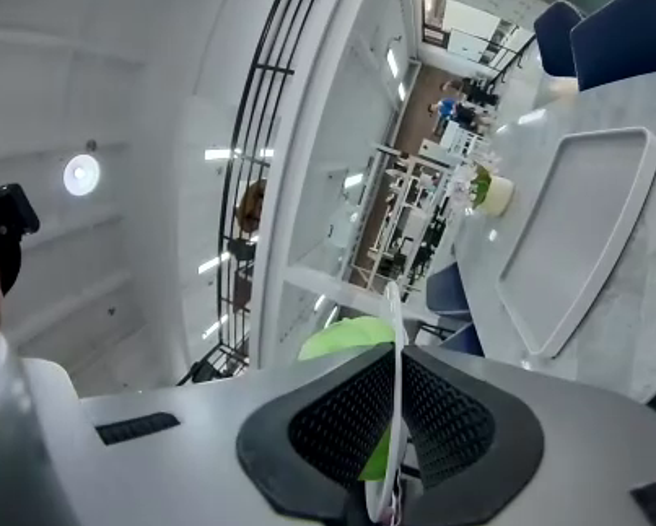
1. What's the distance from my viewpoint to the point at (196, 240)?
555 centimeters
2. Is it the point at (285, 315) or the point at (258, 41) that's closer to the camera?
the point at (258, 41)
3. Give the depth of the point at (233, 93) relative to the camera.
342 centimeters
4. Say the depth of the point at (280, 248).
361 centimeters
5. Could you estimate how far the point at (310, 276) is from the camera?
367 centimeters
